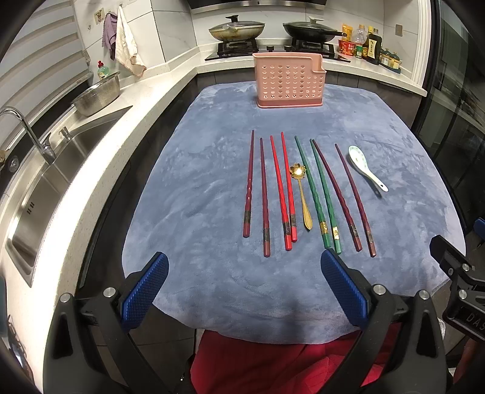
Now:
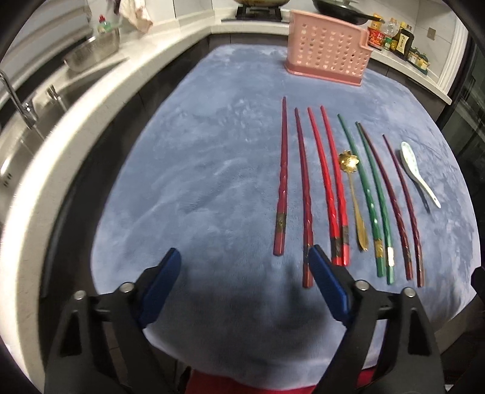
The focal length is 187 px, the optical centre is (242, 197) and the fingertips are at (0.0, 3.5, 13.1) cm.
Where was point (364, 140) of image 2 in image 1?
[316, 152]
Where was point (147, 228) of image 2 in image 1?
[163, 229]
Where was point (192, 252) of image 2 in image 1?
[192, 239]
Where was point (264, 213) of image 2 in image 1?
[236, 212]
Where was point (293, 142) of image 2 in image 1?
[258, 163]
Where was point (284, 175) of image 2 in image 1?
[249, 187]
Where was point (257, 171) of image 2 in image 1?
[232, 186]
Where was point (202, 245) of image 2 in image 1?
[198, 235]
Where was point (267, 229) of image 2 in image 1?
[238, 222]
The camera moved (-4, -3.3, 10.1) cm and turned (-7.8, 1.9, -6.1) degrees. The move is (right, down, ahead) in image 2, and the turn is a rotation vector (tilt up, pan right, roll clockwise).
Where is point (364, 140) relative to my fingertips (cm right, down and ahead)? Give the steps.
In image 1: (316, 152)
Lens distortion: too large to triangulate
Depth by eye ≈ 22.5 cm
Right of the camera ≈ 18.1 cm
Down from the camera ≈ -8.4 cm
From the fingertips = (right, down, depth) − fingertips = (18.1, -8.4, 22.5) − (0.0, 3.5, 13.1) = (18.1, -11.9, 9.4) cm
If I closed now, would that point be between the fingertips? no
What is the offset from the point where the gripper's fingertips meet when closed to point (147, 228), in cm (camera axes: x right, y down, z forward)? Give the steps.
In image 1: (163, 229)
Lens distortion: large, but it mostly cancels out here
With the camera's turn undone = (163, 229) rotated by (7.8, -1.9, 6.1) degrees = (155, 195)
Parallax in y = 195 − 228 = -33 px
Pixels from centre = 195 − 197 = -2 px
Depth = (focal length × move down − pixels from centre × move ahead) / parallax = (187 × (-3.3) − (-2) × 10.1) / (-33) = (-617.1 − (-20.2)) / (-33) = -596.9 / (-33) = 18.1 cm
Right of the camera ≈ -10.3 cm
Down from the camera ≈ 3.4 cm
From the fingertips = (right, down, depth) − fingertips = (-10.3, 3.4, 18.1) − (0.0, 3.5, 13.1) = (-10.3, -0.1, 5.0) cm
If I closed now, would that point be between the fingertips? no
